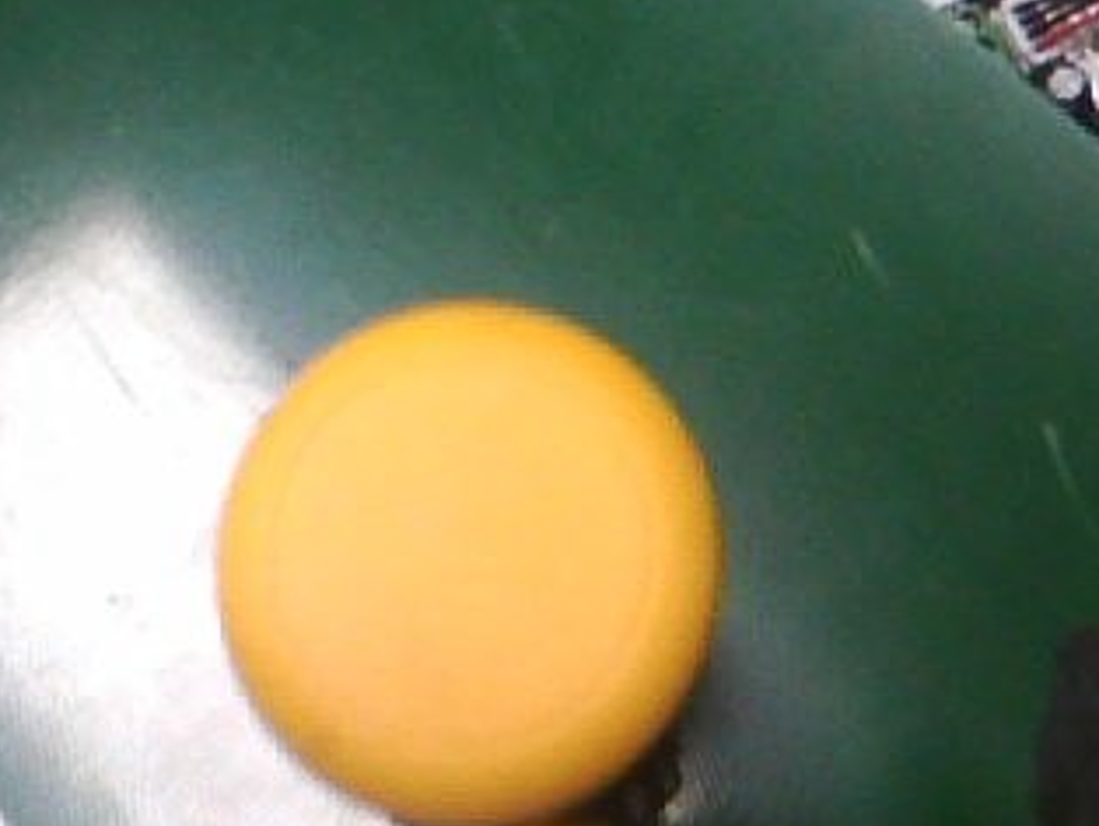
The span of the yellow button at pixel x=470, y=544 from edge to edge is 42mm.
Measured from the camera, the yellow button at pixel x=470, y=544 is 137mm away.
